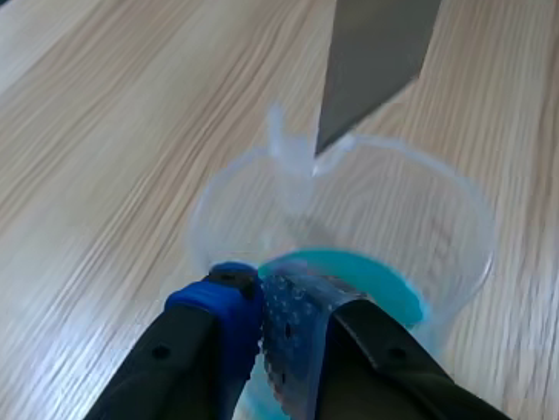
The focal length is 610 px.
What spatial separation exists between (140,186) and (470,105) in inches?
8.17

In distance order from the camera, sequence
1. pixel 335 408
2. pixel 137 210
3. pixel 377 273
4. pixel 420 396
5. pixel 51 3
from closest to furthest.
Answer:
pixel 420 396
pixel 335 408
pixel 377 273
pixel 137 210
pixel 51 3

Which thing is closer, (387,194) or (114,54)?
(387,194)

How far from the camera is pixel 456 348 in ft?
0.878

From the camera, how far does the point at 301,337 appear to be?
0.353 ft

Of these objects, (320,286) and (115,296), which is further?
(115,296)

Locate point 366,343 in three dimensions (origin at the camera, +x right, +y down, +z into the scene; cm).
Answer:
(1.3, 2.0, 9.0)

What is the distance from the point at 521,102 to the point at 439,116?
53 mm

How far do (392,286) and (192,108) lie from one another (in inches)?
7.99

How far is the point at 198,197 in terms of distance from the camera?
1.081ft

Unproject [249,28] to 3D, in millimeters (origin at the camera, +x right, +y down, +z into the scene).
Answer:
(-23, -132, 454)

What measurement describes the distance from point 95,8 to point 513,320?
0.378 meters

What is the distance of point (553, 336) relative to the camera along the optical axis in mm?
273

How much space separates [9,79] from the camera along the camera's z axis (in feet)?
1.339

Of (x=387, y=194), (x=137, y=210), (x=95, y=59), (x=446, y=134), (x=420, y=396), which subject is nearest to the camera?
(x=420, y=396)

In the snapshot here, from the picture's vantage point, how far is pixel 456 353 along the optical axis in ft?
0.872

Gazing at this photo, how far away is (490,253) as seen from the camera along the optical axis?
0.999 ft

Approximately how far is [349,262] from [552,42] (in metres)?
0.284

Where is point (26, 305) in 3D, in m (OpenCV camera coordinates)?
(-0.121, 0.045, 0.277)

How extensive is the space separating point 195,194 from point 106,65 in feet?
0.483

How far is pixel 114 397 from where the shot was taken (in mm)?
74

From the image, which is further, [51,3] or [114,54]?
[51,3]

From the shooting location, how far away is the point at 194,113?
1.255 ft
